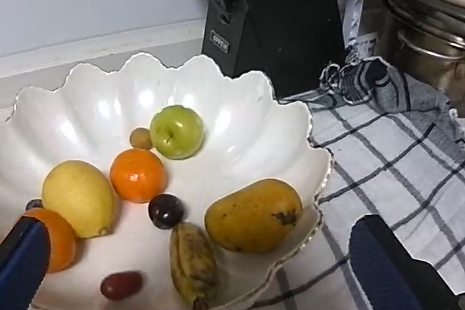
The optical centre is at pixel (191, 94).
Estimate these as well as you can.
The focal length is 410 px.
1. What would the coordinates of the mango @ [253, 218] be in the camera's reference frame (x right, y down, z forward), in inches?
[1.4, 2.9, 10.1]
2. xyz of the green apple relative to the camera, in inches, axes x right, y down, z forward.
[-0.7, 0.8, 13.8]
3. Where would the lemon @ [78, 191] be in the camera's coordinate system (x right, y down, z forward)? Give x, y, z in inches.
[-3.3, 2.4, 10.8]
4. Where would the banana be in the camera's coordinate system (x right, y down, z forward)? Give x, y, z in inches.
[-0.1, 3.8, 8.5]
